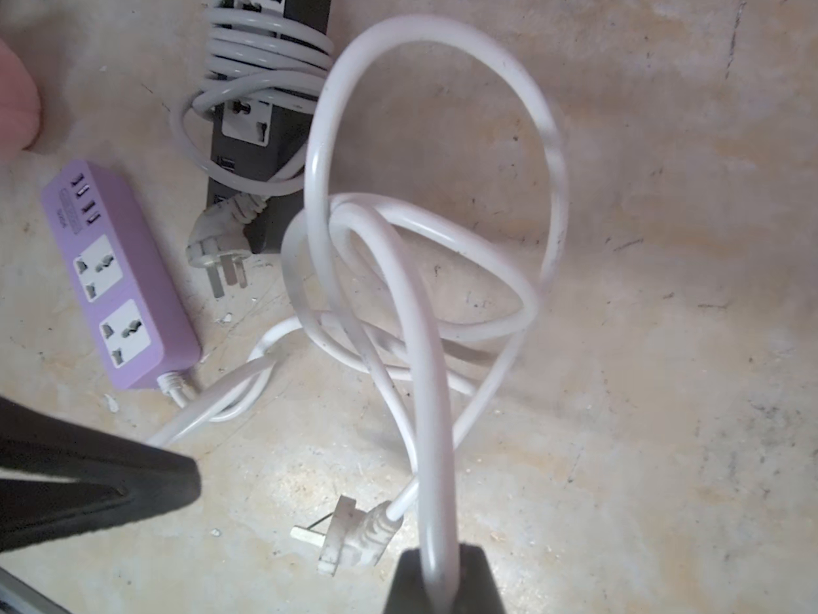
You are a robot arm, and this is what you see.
The purple power strip at pixel <130, 303>, length end to end?
Options: 17 centimetres | 9 centimetres | 5 centimetres
Answer: 17 centimetres
Not the pixel distance, the real one: how far is the black power strip at pixel <253, 161> from the purple power strip at pixel <130, 303>?
Options: 13 centimetres | 7 centimetres
Answer: 13 centimetres
Checking: how far is the black power strip at pixel <253, 161> from my camera right now?
Options: 27 centimetres | 12 centimetres | 6 centimetres
Answer: 27 centimetres
